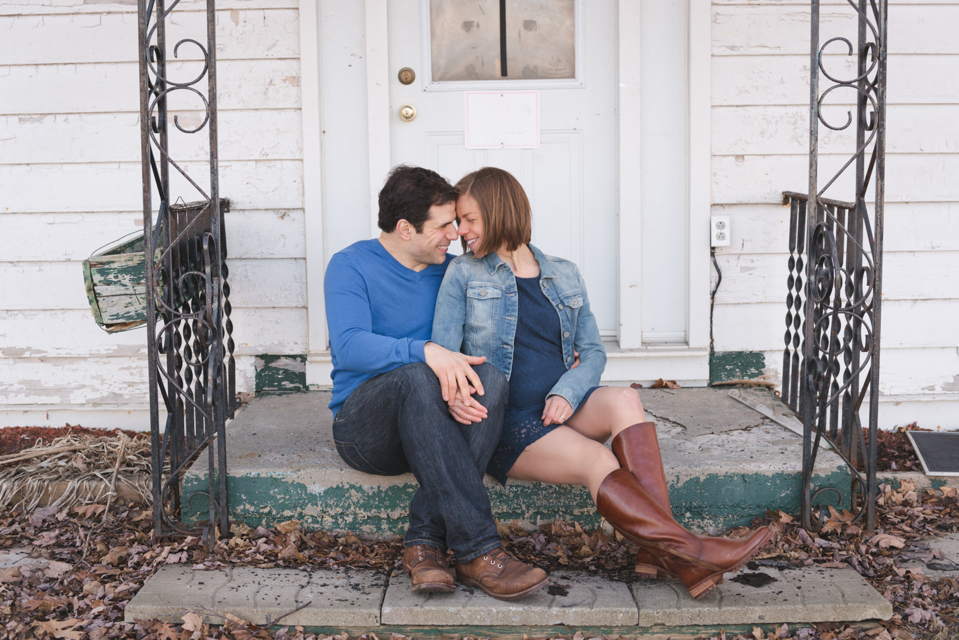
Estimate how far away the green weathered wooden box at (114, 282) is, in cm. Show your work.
Opposite edges: (115, 244), (118, 331)
Actual span ≈ 30.0 cm
Span in the image = sqrt((118 - 115)^2 + (331 - 244)^2) = 87 px
Focal length ≈ 790 px
Depth = focal length * actual span / span in the image = 790 * 30.0 / 87 = 272.4 cm
